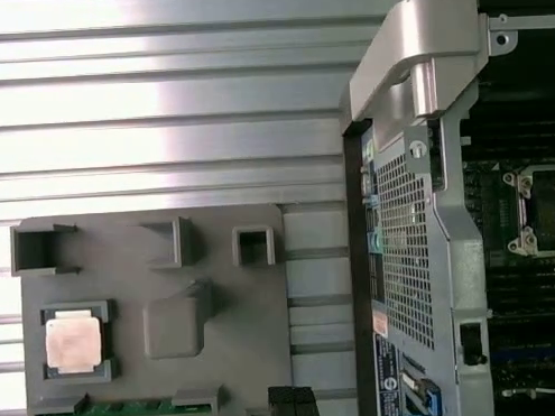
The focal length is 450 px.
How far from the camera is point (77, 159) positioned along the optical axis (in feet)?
1.225

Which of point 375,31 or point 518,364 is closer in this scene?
point 518,364

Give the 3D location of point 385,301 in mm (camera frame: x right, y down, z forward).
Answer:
(77, 67, 320)

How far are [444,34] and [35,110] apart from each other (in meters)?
0.326

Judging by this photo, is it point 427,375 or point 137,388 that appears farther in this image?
point 137,388

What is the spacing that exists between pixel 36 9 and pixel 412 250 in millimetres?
368

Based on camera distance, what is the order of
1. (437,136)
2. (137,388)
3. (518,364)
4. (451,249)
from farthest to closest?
(137,388)
(518,364)
(437,136)
(451,249)

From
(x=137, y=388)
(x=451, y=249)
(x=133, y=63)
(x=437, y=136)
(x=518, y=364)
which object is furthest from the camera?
(x=133, y=63)

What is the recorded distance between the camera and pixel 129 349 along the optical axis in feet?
1.167

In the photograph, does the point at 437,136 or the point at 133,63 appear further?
the point at 133,63

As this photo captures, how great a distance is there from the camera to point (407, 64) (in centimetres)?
22.7

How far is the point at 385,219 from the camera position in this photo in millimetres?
312

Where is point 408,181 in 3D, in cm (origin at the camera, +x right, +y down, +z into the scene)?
(7.6, -1.5, 26.2)

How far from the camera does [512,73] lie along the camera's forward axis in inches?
12.02

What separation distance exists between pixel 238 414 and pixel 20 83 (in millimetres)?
335

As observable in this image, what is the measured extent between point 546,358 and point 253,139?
28.9 cm

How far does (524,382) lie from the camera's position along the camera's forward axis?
29.1 cm

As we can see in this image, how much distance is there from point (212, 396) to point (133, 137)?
22.2cm

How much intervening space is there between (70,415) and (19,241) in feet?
0.455

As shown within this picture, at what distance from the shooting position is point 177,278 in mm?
363

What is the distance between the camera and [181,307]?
0.226 meters

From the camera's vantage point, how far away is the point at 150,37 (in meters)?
0.386

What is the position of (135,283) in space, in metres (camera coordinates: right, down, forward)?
(-0.117, 0.062, 0.361)
